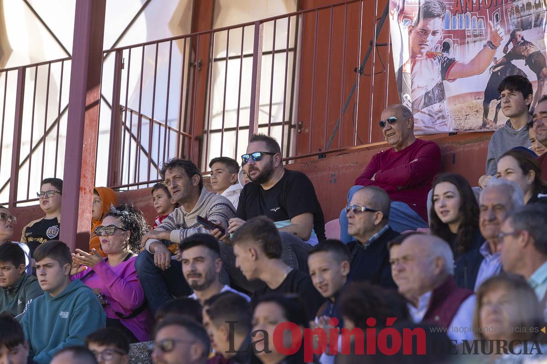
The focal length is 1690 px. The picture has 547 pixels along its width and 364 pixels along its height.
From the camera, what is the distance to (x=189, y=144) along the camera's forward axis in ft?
60.0

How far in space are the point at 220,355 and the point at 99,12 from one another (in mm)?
5170

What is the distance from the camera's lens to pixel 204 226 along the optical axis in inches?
412

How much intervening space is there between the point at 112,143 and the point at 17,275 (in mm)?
5119

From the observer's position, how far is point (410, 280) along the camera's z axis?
22.8 ft

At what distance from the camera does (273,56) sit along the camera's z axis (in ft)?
49.1

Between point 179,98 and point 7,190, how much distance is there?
7.15 feet

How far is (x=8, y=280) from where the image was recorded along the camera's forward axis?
37.4ft

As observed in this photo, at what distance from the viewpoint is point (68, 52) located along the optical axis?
19047mm

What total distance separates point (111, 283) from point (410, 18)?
375 centimetres

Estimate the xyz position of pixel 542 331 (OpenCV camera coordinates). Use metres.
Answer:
(0.90, 0.50, 5.70)

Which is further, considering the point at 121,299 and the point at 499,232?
the point at 121,299

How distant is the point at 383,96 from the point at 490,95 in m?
3.61

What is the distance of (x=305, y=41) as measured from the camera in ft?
55.8

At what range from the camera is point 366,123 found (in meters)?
15.9

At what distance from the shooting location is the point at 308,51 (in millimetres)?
16922

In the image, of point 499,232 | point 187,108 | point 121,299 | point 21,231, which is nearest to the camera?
point 499,232

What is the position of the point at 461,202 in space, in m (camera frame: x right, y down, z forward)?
(0.94, 0.10, 8.41)

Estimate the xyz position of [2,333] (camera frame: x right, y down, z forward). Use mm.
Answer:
(-1334, 745, 8328)

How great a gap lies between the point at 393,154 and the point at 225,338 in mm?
4952

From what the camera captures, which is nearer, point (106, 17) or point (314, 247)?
point (314, 247)

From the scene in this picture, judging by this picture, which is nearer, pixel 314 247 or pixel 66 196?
pixel 314 247

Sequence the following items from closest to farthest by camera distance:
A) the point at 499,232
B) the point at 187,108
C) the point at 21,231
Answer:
the point at 499,232, the point at 21,231, the point at 187,108
